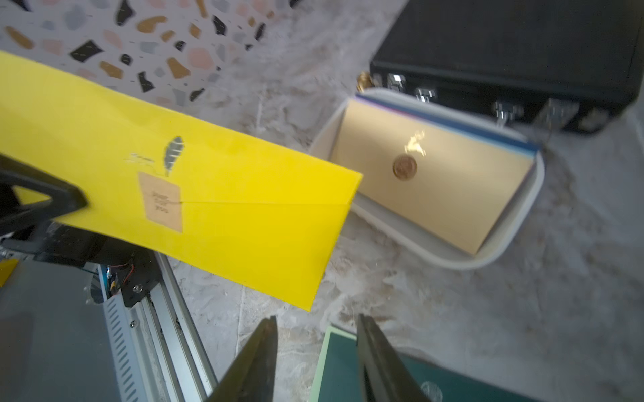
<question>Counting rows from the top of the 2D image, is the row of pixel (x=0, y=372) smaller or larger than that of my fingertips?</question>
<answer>Larger</answer>
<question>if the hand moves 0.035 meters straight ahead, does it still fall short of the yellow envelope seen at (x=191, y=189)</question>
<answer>Yes</answer>
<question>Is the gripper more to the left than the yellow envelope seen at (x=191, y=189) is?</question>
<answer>No</answer>
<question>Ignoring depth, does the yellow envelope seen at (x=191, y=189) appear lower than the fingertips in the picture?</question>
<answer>No</answer>
